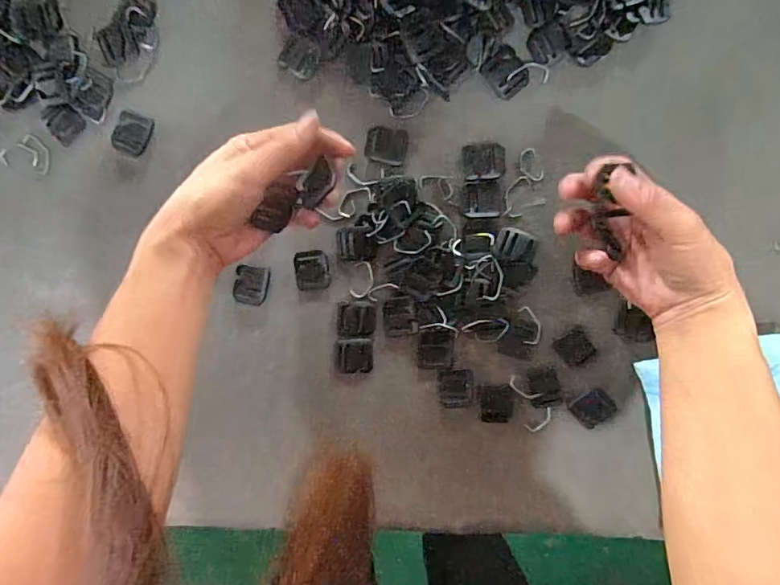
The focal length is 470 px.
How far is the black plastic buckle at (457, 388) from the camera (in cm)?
42.4
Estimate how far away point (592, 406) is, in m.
0.41
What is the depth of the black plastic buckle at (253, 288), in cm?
42.1
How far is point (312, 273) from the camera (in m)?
0.41
